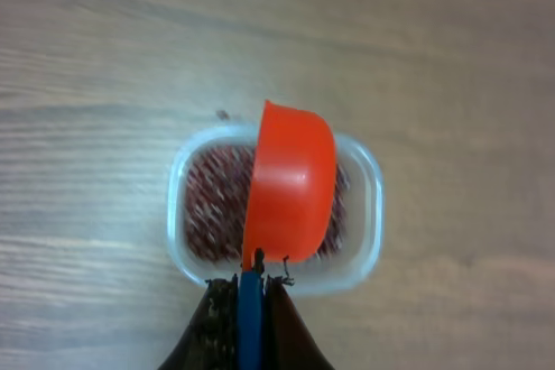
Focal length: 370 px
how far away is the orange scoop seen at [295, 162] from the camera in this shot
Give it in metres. 0.121 metres
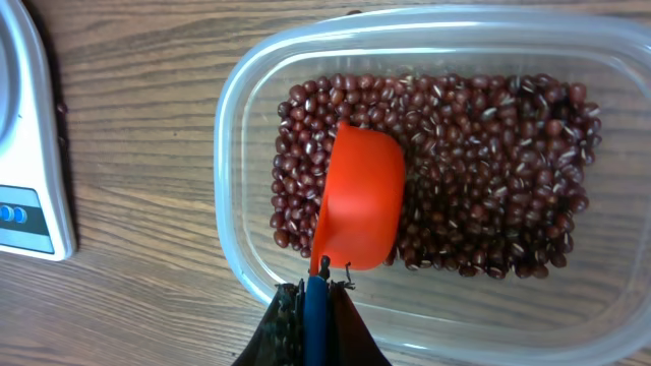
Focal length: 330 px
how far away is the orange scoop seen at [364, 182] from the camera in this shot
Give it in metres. 0.120 metres
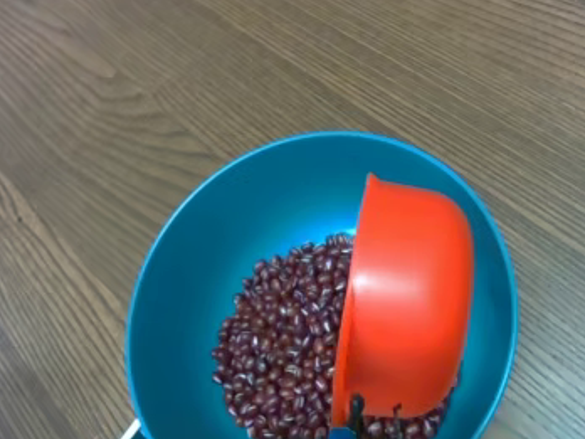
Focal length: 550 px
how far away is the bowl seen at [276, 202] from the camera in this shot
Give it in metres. 0.280 metres
